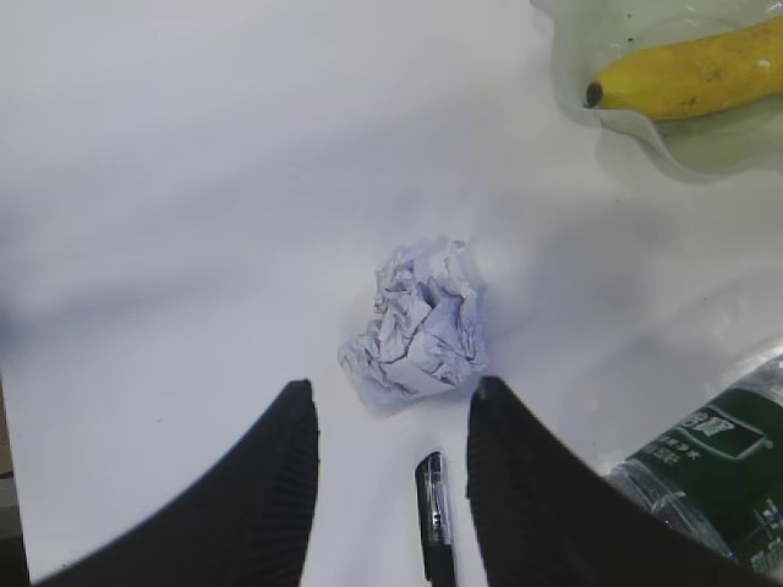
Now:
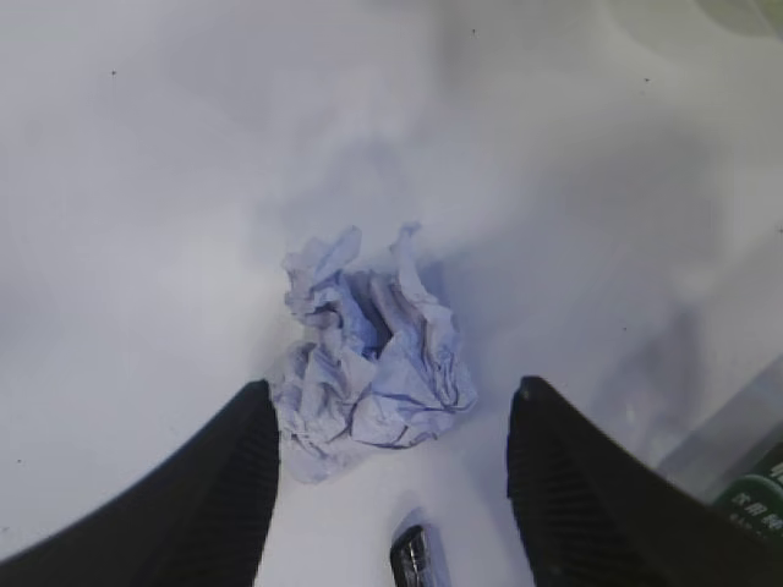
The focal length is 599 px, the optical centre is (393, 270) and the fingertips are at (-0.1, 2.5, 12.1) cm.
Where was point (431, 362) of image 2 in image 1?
[461, 326]
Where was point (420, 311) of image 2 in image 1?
[459, 290]
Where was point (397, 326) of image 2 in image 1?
[443, 297]
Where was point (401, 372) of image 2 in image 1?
[442, 322]
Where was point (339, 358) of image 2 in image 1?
[406, 308]
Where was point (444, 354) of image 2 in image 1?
[470, 324]
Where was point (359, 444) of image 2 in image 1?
[410, 365]
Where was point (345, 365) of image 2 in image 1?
[411, 307]
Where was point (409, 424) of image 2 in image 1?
[443, 360]
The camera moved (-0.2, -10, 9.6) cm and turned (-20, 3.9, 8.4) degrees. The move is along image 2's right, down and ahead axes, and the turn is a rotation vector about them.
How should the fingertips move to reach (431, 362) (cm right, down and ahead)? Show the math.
Match in image 1: (461, 326)
Lens distortion: small
With the camera's turn undone = (461, 326) rotated by (20, -3.9, -8.4) degrees = (413, 106)
Disparity in y = 106 - 362 = -256 px
Pixels from centre = 106 - 270 = -164 px
Depth = (focal length × move down - pixels from centre × move ahead) / disparity = (599 × (-10) - (-164) × 9.6) / (-256) = (-5990 - (-1574.4)) / (-256) = -4415.6 / (-256) = 17.2 cm
Right of the camera = (x - centre x) × depth / focal length = (431 - 393) × 17.2 / 599 = 1.1 cm
Down from the camera = (y - centre y) × depth / focal length = (362 - 270) × 17.2 / 599 = 2.6 cm
From the fingertips = (right, down, depth) - fingertips = (1.1, 2.6, 17.2) - (-0.1, 2.5, 12.1) = (1.2, 0.1, 5.1) cm
If I closed now, would that point be between the fingertips? no
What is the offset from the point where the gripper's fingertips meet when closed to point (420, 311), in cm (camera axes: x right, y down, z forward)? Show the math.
Match in image 1: (459, 290)
Lens distortion: small
With the camera's turn undone = (459, 290) rotated by (20, -3.9, -8.4) degrees = (406, 68)
Disparity in y = 68 - 311 = -243 px
Pixels from centre = 68 - 270 = -202 px
Depth = (focal length × move down - pixels from centre × move ahead) / disparity = (599 × (-10) - (-202) × 9.6) / (-243) = (-5990 - (-1939.2)) / (-243) = -4050.8 / (-243) = 16.7 cm
Right of the camera = (x - centre x) × depth / focal length = (420 - 393) × 16.7 / 599 = 0.8 cm
Down from the camera = (y - centre y) × depth / focal length = (311 - 270) × 16.7 / 599 = 1.1 cm
From the fingertips = (right, down, depth) - fingertips = (0.8, 1.1, 16.7) - (-0.1, 2.5, 12.1) = (0.9, -1.4, 4.6) cm
If I closed now, would that point be between the fingertips? no
